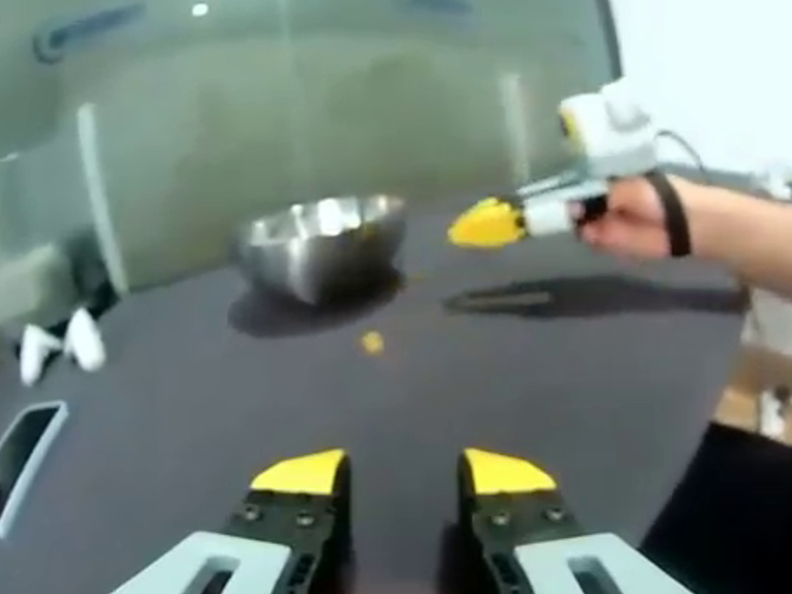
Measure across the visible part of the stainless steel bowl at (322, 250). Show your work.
Actual size ≈ 16.6 cm
Edge pixels: (240, 266), (404, 237)
Size in the image = √((404 − 240)² + (266 − 237)²) = 167 px
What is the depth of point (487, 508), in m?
0.075
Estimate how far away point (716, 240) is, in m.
0.219
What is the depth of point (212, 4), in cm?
48.5
